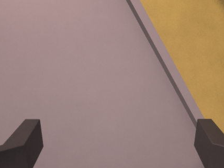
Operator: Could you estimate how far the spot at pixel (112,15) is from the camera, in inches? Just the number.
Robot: 7.9
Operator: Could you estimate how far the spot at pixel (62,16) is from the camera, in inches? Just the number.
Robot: 7.9
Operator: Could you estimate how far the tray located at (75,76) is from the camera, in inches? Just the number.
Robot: 7.7
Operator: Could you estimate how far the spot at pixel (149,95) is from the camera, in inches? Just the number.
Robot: 7.7
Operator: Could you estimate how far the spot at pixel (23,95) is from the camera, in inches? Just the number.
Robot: 7.6
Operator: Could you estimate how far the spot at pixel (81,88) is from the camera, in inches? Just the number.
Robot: 7.7
